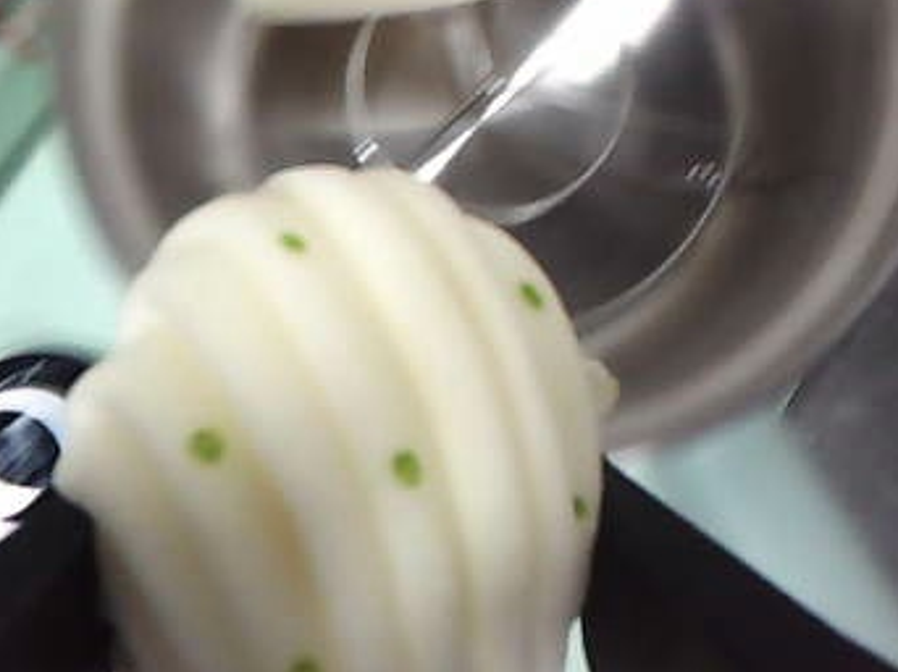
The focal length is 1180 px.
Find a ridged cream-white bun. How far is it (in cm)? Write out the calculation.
Pixel: (334, 452)
Opposite edges: (73, 437), (592, 532)
Size in the image = √((592 - 73)² + (532 - 437)²) = 528 px
True size ≈ 4.6 cm
Distance = focal length × true size / size in the image = 1180 × 4.6 / 528 = 10.3 cm
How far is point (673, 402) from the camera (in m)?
0.19
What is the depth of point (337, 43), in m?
0.26
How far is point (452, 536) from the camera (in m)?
0.10
